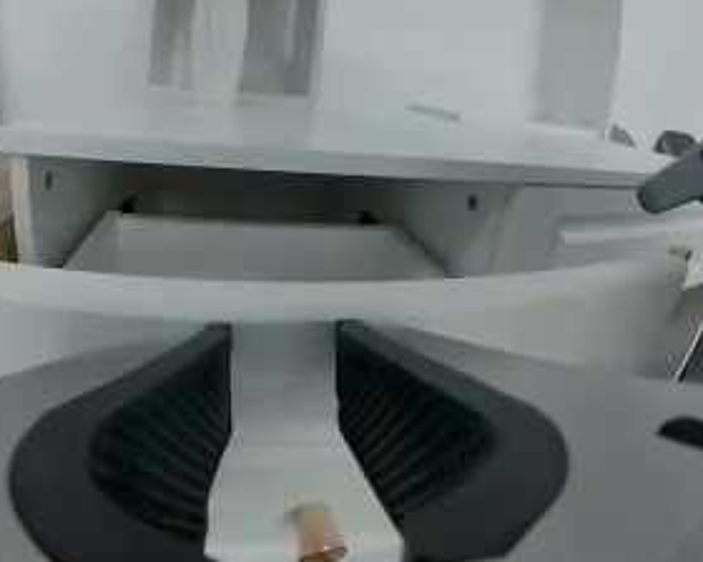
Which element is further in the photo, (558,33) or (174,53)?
(558,33)

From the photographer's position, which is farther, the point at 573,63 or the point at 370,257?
the point at 573,63

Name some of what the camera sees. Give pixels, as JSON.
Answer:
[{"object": "small brass knob", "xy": [312, 533]}]

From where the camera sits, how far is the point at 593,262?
0.379m

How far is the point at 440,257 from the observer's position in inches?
16.32

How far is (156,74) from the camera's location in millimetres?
467

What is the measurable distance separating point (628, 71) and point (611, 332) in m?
1.363

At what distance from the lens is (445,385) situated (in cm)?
7.9

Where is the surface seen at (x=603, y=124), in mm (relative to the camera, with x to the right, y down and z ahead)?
(599, -315, 771)

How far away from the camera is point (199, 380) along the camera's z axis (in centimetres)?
9.0

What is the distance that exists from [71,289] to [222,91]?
398mm

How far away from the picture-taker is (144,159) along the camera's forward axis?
20.4 cm

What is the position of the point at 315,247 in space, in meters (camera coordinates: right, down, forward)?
(-0.036, -0.033, 0.384)

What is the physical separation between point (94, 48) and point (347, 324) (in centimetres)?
84.9

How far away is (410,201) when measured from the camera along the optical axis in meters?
0.461

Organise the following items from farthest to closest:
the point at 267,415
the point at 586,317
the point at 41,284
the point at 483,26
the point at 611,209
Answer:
the point at 483,26
the point at 611,209
the point at 586,317
the point at 267,415
the point at 41,284

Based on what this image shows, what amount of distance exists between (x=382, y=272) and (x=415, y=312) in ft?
0.955

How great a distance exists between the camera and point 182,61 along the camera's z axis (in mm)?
634
